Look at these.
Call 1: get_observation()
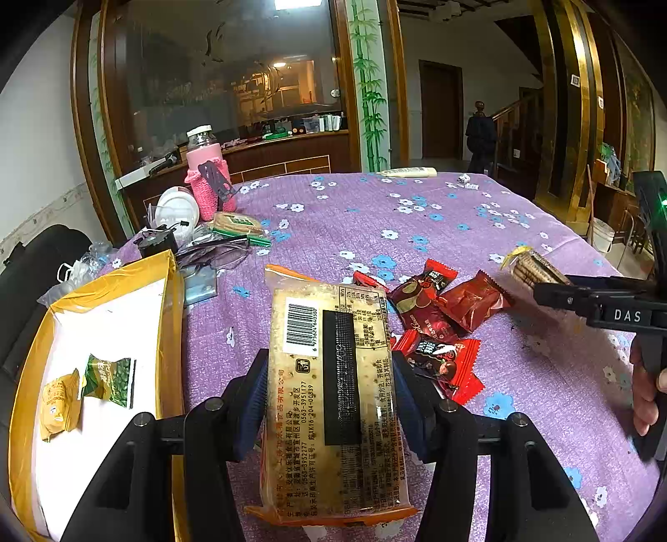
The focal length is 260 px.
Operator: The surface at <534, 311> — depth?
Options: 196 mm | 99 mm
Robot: 196 mm
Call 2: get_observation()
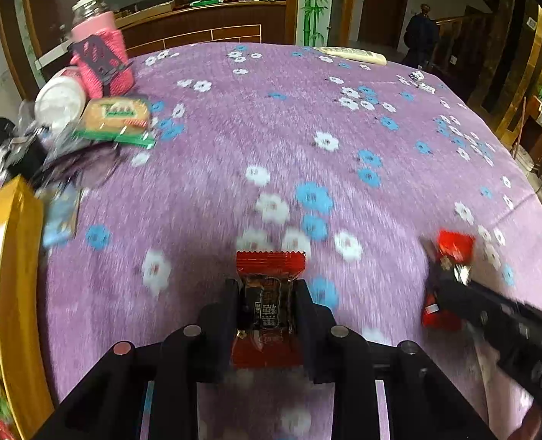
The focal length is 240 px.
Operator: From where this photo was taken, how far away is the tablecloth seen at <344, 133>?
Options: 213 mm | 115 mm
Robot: 213 mm
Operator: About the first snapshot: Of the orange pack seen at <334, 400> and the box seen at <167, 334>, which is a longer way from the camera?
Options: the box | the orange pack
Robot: the box
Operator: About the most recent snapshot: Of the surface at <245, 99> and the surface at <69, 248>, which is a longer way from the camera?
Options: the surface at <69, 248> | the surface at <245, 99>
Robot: the surface at <245, 99>
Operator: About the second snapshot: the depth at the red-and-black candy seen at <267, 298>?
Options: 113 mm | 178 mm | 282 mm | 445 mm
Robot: 113 mm
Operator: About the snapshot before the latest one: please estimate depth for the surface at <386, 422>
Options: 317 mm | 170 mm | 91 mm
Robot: 91 mm
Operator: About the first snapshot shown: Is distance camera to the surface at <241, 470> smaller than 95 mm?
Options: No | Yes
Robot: No
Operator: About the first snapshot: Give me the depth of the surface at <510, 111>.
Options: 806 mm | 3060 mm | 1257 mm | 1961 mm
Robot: 1961 mm
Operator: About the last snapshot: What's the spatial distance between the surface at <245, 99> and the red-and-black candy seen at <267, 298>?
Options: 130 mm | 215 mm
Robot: 215 mm
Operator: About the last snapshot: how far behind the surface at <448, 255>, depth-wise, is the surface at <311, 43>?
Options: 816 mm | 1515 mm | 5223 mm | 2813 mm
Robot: 816 mm
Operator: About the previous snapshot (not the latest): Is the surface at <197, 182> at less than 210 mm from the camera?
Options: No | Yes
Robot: No
